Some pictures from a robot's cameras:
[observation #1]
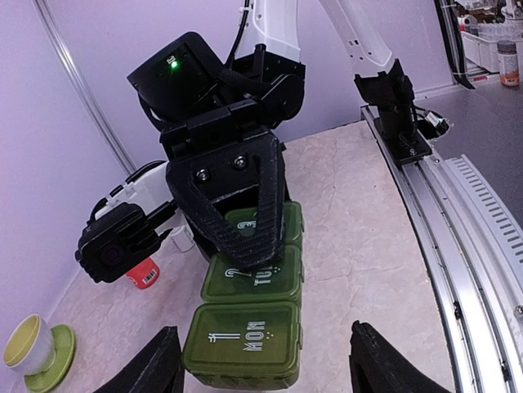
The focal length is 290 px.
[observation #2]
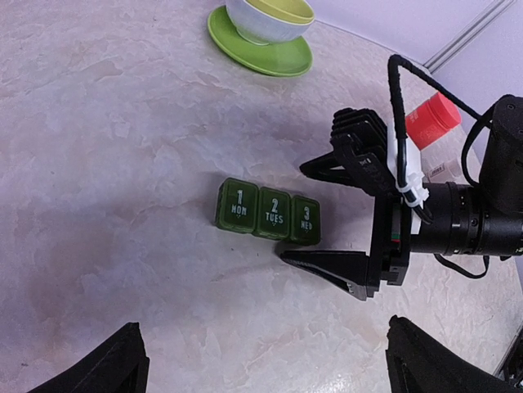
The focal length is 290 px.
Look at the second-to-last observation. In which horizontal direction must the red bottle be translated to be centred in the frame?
right

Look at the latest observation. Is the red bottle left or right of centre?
right

